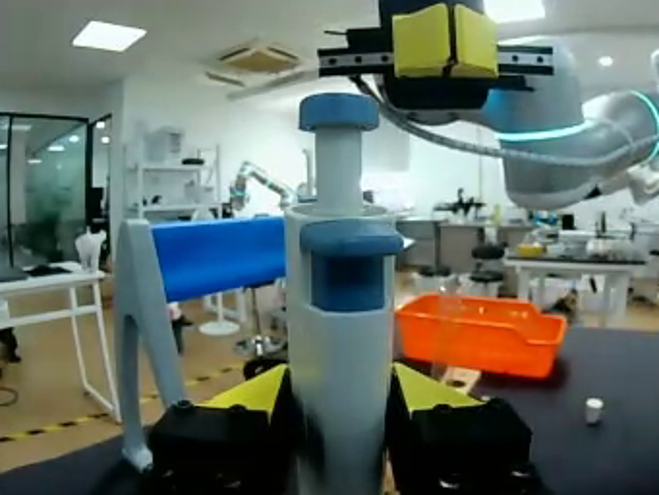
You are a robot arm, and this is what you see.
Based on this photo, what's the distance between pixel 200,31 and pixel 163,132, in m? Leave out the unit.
1.58
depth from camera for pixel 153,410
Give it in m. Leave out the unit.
1.85
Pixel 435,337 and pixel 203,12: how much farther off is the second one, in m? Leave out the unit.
2.27
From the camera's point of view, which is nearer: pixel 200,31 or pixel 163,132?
pixel 200,31
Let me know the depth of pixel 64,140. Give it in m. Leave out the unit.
4.78
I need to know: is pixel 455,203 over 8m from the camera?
No.
